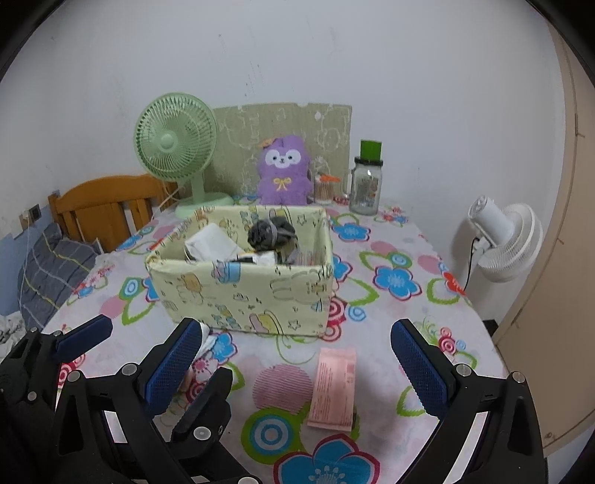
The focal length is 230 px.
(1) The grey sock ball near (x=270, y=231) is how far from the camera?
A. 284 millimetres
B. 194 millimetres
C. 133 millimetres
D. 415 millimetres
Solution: A
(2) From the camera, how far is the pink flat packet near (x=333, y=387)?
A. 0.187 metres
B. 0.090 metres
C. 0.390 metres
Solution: A
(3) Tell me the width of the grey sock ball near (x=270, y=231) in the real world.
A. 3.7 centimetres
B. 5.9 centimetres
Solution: A
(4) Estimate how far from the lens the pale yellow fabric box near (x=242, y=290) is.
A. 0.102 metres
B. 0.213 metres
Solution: B
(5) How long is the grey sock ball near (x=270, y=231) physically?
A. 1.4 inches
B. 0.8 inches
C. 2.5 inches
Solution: C
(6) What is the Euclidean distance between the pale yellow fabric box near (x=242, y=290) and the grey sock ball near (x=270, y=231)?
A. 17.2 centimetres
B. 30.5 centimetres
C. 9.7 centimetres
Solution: C
